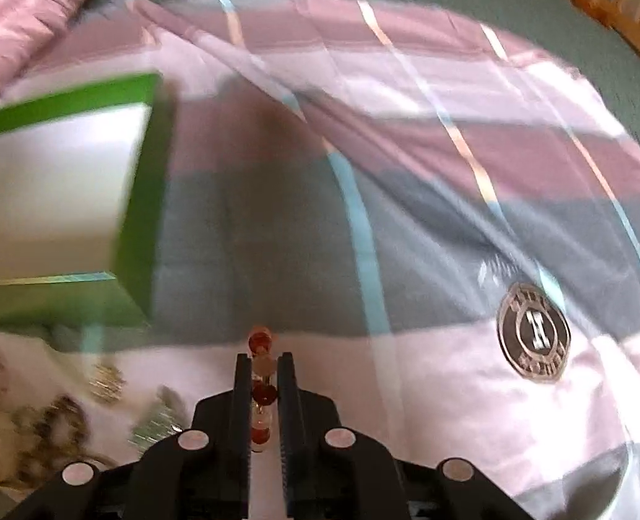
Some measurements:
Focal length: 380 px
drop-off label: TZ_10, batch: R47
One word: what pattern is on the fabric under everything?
Plaid
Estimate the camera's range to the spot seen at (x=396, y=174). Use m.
Roughly 0.309 m.
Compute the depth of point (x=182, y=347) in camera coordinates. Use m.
Roughly 0.235 m.
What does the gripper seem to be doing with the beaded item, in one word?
Grasping
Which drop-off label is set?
It's TZ_10
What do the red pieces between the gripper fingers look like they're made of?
They look like glossy beads of glass, stone or plastic.
